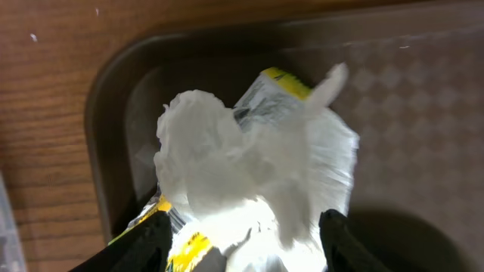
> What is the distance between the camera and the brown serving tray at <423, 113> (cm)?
approximately 15.3 cm
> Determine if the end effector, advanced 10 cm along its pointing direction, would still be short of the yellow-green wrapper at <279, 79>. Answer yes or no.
no
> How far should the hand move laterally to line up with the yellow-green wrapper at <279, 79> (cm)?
2.1 cm to the right
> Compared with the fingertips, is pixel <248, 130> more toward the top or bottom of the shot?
top
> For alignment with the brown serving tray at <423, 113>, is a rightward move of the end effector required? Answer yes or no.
yes
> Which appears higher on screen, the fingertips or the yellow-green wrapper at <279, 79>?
the yellow-green wrapper at <279, 79>
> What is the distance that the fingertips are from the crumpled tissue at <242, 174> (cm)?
approximately 1.9 cm
